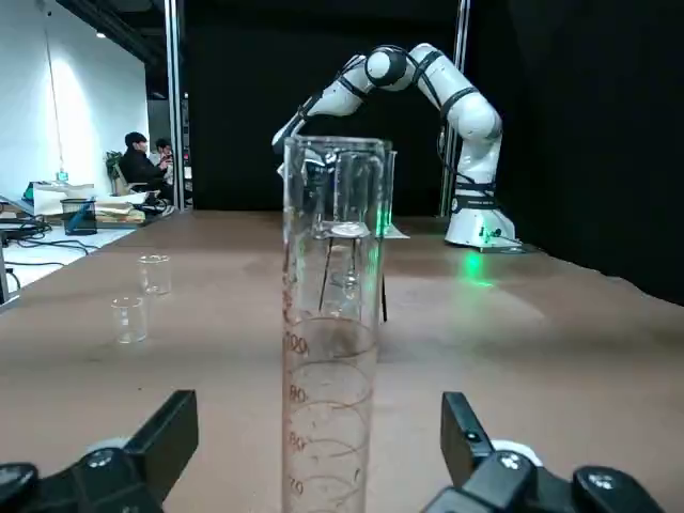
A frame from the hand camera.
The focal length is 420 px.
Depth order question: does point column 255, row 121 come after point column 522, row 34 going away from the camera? Yep
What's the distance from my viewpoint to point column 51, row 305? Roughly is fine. 0.63 m
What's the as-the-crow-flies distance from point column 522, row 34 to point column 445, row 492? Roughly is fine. 1.55 m
